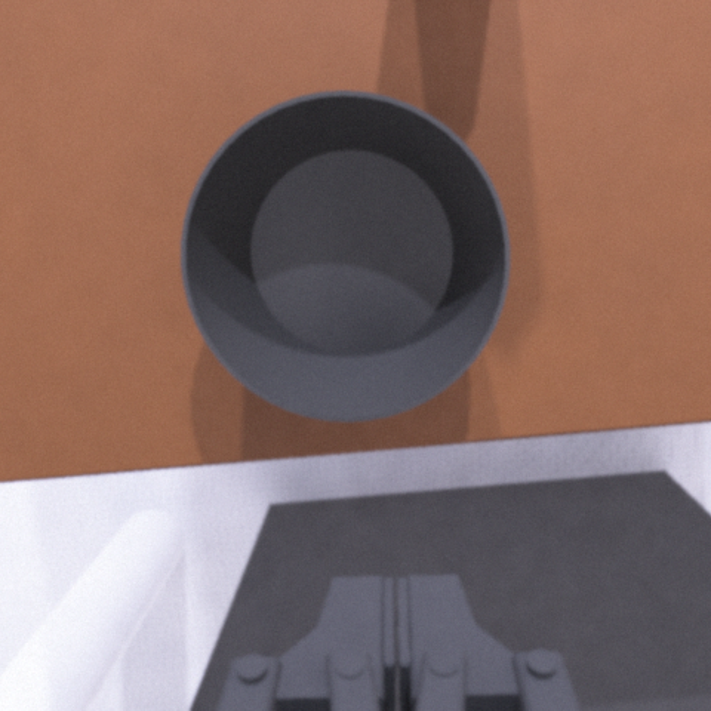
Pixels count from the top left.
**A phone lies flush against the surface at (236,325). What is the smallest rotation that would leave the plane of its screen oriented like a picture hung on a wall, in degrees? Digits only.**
17

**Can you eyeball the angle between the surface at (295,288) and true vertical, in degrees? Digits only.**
90

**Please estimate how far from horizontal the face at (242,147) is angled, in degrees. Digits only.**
78

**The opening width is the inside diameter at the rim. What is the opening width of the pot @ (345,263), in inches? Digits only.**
4.1

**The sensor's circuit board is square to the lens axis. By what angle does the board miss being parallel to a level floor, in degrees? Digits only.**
12

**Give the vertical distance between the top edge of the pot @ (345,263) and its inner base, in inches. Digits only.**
1.7

